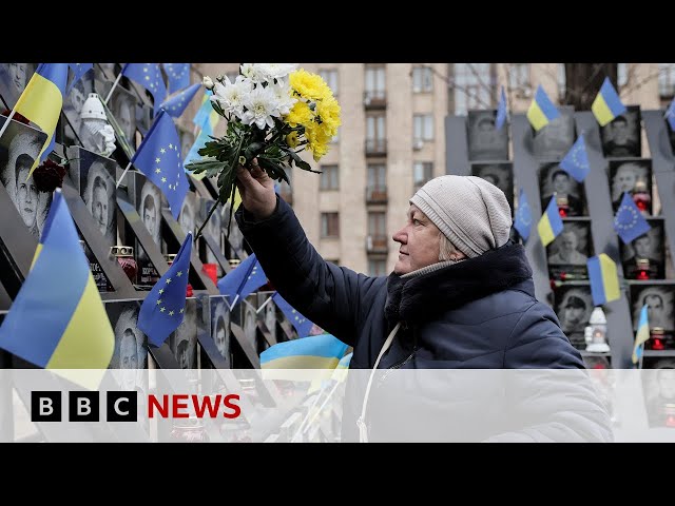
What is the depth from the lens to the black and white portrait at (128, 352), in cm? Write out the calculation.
Edge pixels: (126, 302), (130, 389)
Actual size across the line of sight ≈ 30.3 cm
Apparent size = sqrt((130 - 126)^2 + (389 - 302)^2) = 87 px
Focal length ≈ 810 px
Distance from the camera = focal length * actual size / apparent size = 810 * 30.3 / 87 = 282.1 cm
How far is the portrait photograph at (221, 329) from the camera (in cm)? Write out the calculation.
Edge pixels: (224, 296), (227, 363)
Actual size across the line of sight ≈ 33.6 cm
Apparent size = sqrt((227 - 224)^2 + (363 - 296)^2) = 67 px
Distance from the camera = focal length * actual size / apparent size = 810 * 33.6 / 67 = 406.2 cm
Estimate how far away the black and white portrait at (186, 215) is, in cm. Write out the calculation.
Edge pixels: (188, 192), (188, 232)
Actual size across the line of sight ≈ 23.9 cm
Apparent size = 232 - 192 = 40 px
Distance from the camera = focal length * actual size / apparent size = 810 * 23.9 / 40 = 484.0 cm
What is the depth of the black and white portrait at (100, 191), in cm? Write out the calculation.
Edge pixels: (108, 158), (109, 246)
Actual size across the line of sight ≈ 35.4 cm
Apparent size = sqrt((109 - 108)^2 + (246 - 158)^2) = 88 px
Distance from the camera = focal length * actual size / apparent size = 810 * 35.4 / 88 = 325.8 cm
